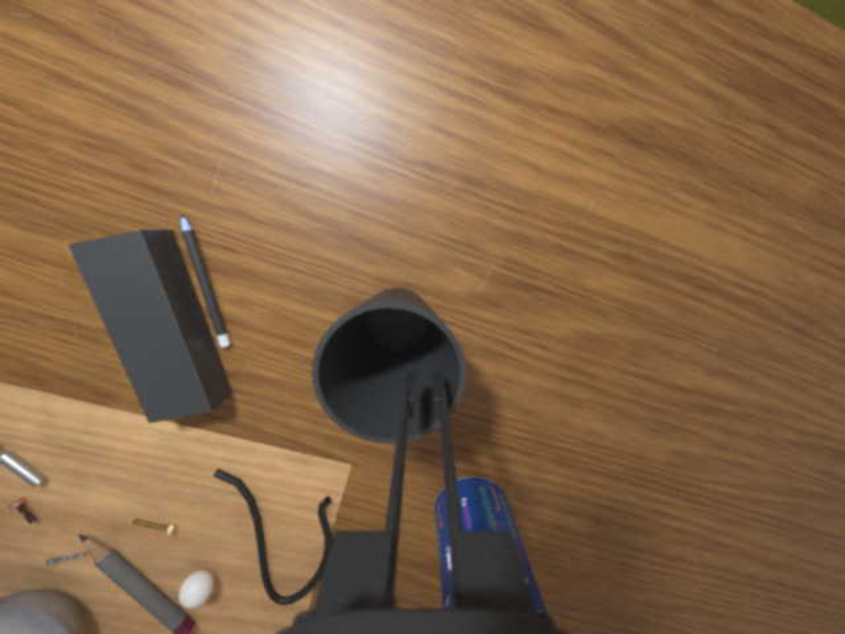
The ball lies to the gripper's left.
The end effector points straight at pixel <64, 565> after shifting 328 millimetres to the left and 224 millimetres down.
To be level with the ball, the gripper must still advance 62 millimetres.
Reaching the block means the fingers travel 177 millimetres to the left, 15 millimetres up and 56 millimetres forward.
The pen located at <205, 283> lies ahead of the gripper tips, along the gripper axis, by 81 millimetres.
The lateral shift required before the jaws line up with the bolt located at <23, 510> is 338 millimetres to the left.
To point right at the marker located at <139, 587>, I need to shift 255 millimetres to the left and 237 millimetres down.
